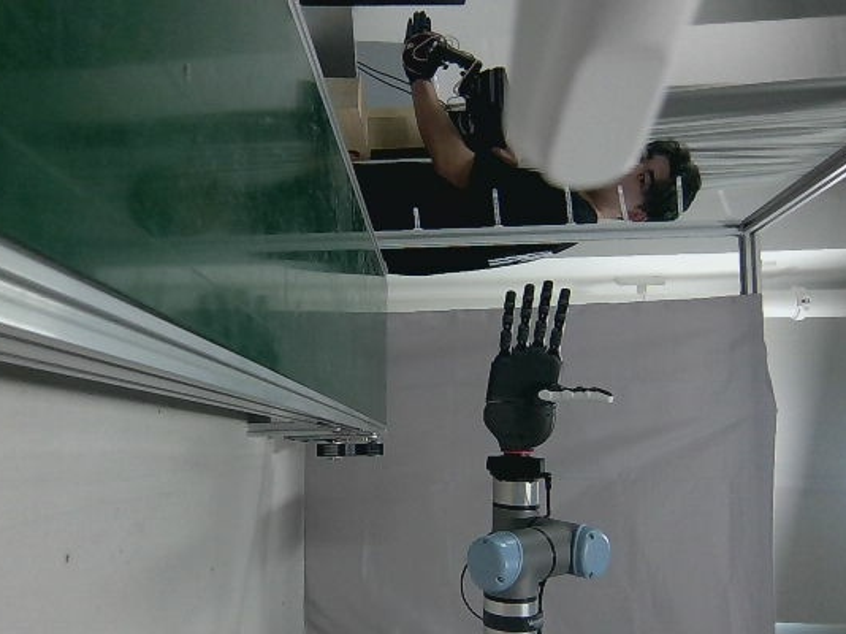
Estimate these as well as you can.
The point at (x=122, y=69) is 0.0 cm above the table.
